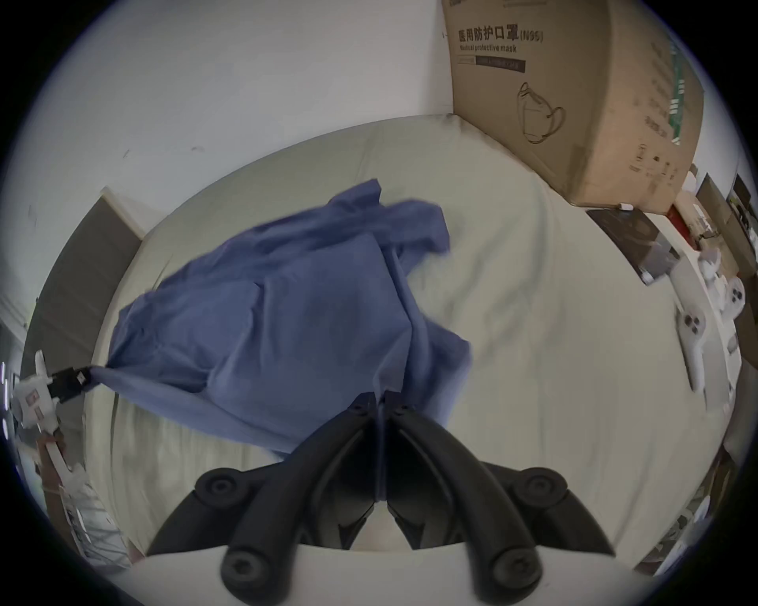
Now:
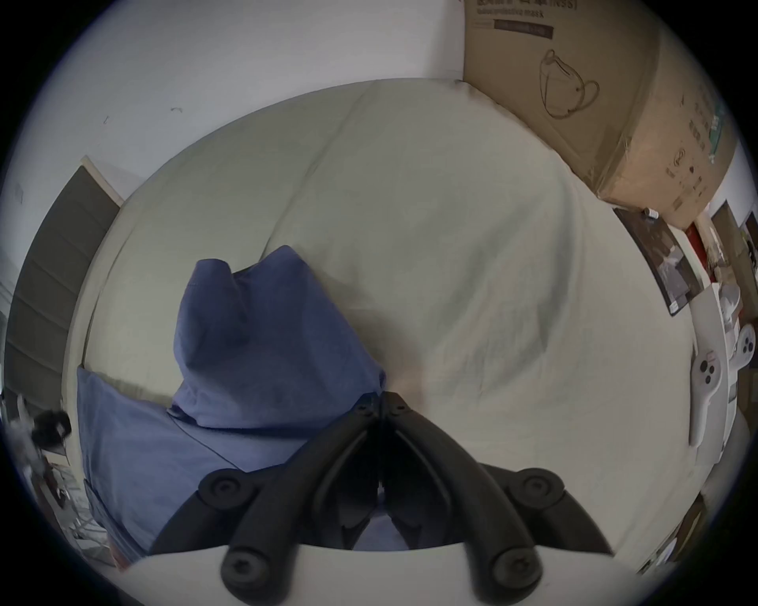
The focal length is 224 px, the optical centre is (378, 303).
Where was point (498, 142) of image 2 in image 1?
[484, 171]
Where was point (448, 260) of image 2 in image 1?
[450, 268]
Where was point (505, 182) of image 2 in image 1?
[491, 206]
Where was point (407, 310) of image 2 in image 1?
[424, 303]
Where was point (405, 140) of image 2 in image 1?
[410, 178]
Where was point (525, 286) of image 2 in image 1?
[507, 281]
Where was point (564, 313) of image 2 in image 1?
[540, 296]
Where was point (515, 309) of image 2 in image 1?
[501, 297]
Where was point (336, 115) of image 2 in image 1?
[349, 156]
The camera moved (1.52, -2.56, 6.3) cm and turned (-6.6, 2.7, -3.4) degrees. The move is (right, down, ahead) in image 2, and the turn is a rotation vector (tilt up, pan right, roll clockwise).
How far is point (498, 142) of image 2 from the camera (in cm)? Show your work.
In image 1: (484, 171)
Lens distortion: too large to triangulate
Depth ≈ 22.5 cm
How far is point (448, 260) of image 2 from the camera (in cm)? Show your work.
In image 1: (450, 268)
Lens distortion: small
Corrected for the turn = (450, 268) rotated by (6.6, -2.7, 3.4) degrees = (443, 246)
Parallax in y = 246 - 260 = -14 px
Pixels from centre = 246 - 303 = -57 px
Depth = (focal length * move down - pixels from centre * move ahead) / parallax = (224 * (-2.56) - (-57) * 6.3) / (-14) = (-573.44 - (-359.1)) / (-14) = -214.34 / (-14) = 15.3 cm
